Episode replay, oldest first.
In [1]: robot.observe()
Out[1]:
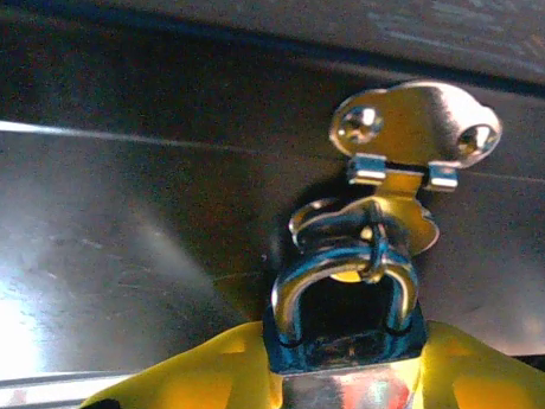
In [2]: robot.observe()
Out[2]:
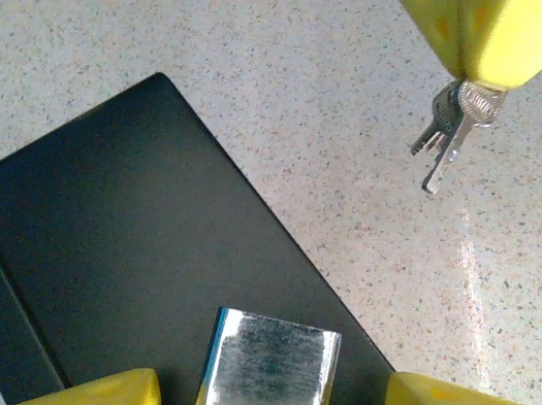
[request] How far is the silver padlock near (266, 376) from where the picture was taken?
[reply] 8.3cm
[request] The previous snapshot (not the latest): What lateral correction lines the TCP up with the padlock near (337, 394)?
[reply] left: 0.1cm
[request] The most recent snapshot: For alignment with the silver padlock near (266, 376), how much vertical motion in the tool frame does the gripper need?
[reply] up: 1.1cm
